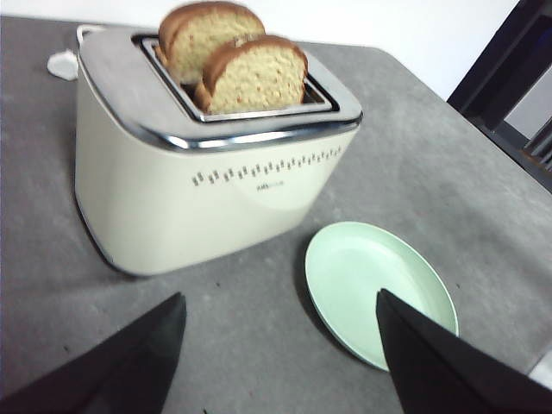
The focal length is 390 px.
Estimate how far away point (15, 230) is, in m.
0.38
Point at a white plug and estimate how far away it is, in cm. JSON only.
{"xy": [63, 65], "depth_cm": 54.3}
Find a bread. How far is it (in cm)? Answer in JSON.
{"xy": [256, 78], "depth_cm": 32.7}
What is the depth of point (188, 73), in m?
0.33
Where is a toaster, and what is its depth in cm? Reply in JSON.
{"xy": [199, 181], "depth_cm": 29.9}
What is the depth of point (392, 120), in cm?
87.1
